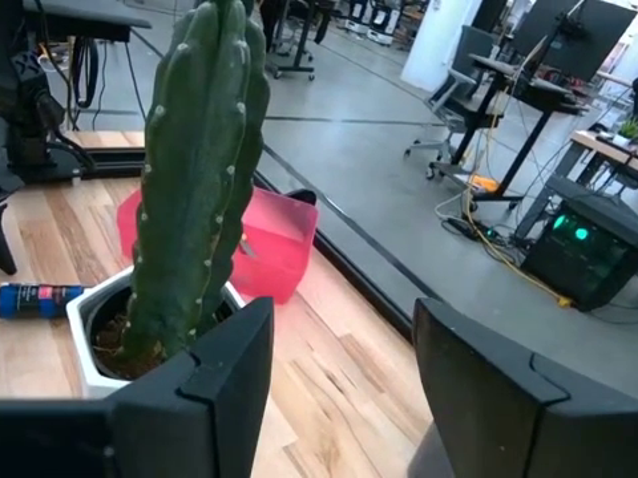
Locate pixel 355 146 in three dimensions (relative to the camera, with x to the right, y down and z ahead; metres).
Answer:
(0.319, -0.818, 3.849)

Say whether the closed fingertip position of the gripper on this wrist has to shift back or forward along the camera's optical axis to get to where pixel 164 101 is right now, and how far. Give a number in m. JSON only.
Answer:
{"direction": "forward", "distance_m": 0.110}

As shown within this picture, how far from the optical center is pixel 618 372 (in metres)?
2.24

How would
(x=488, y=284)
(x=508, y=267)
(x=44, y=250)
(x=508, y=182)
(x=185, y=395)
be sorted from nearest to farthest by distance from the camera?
(x=185, y=395) < (x=44, y=250) < (x=488, y=284) < (x=508, y=267) < (x=508, y=182)

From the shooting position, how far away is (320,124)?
13.267 feet

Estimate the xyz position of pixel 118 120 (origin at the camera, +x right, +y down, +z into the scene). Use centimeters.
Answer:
(-136.9, -81.3, 289.8)

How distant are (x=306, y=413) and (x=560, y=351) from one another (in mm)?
2199

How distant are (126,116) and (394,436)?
3.10 meters

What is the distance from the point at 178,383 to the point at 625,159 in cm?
307.6

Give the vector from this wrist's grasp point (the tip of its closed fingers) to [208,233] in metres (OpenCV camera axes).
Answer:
(-0.072, -0.022, 0.143)

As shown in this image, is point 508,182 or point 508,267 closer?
point 508,267

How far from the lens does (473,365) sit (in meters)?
0.07

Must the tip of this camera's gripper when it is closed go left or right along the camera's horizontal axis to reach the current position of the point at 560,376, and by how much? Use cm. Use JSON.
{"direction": "right", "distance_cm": 3.0}

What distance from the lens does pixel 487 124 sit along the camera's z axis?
356.0 cm

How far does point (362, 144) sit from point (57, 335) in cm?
367.5

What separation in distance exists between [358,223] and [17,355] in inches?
93.14

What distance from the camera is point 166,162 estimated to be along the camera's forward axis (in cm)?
23.3

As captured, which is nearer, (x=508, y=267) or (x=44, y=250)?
(x=44, y=250)

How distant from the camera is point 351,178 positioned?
3258 millimetres

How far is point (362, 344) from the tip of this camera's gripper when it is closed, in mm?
481

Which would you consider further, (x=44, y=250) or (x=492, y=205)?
(x=492, y=205)

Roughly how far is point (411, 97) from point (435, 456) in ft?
18.33

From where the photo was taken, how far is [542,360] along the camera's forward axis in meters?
0.07

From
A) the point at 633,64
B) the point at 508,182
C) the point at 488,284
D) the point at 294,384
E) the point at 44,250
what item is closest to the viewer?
the point at 294,384

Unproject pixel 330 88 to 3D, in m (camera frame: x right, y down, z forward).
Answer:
(0.129, -1.800, 5.167)

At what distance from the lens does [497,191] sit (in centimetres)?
341.1

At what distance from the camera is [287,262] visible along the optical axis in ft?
2.17
